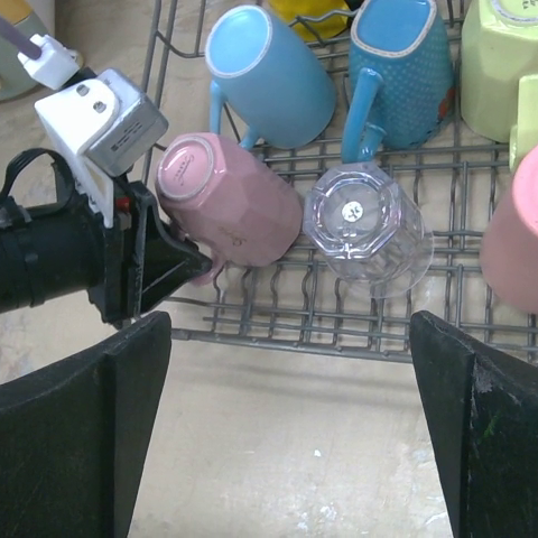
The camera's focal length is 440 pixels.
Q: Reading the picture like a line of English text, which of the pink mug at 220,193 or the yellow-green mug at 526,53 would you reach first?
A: The pink mug.
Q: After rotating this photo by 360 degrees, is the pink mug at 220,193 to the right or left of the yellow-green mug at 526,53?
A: Left.
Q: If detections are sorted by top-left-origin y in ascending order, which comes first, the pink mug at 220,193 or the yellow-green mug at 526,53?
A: The yellow-green mug.
